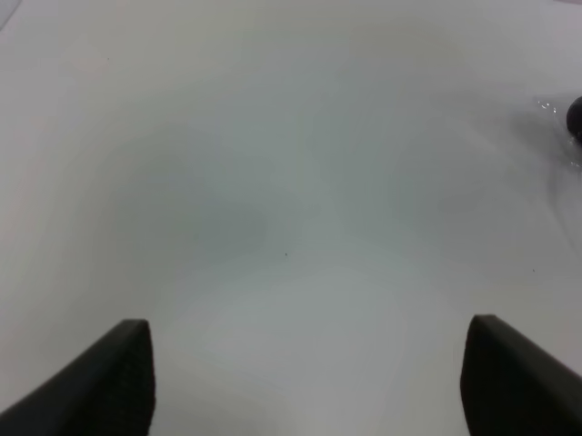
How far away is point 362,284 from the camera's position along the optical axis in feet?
1.260

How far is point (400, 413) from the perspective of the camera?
331 millimetres

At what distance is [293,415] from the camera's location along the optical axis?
0.325m

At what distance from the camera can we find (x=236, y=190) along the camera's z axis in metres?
0.426

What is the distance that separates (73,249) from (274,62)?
264mm

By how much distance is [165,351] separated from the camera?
0.342 metres

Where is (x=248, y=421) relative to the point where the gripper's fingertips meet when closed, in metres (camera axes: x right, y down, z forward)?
(-0.031, 0.086, 0.197)

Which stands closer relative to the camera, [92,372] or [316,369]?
[92,372]

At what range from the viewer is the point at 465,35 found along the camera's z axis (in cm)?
58.4

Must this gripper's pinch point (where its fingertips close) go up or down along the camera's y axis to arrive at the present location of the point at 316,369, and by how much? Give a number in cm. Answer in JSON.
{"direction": "down", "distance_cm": 6.2}

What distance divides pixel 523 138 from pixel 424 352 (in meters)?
0.240

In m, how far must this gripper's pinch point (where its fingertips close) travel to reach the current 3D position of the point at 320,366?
0.229

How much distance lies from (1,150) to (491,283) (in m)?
0.381

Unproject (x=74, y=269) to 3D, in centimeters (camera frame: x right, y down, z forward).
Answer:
(-14.8, 3.2, 37.1)

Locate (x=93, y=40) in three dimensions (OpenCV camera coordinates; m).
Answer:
(-0.191, -0.171, 0.526)

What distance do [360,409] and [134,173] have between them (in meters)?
0.242

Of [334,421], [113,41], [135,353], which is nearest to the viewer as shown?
[135,353]

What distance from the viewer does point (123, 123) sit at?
18.13 inches

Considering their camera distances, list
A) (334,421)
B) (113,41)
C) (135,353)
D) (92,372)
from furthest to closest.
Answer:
1. (113,41)
2. (334,421)
3. (135,353)
4. (92,372)

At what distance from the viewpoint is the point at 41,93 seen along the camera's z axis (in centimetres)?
47.4

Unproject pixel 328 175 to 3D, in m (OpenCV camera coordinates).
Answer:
(0.027, -0.037, 0.445)

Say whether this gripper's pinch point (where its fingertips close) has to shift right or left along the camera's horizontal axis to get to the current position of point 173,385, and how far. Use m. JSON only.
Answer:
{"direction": "left", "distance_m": 0.076}

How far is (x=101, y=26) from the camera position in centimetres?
54.1

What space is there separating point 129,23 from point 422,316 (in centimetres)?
40.1

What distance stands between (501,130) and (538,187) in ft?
0.224

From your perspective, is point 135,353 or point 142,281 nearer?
point 135,353
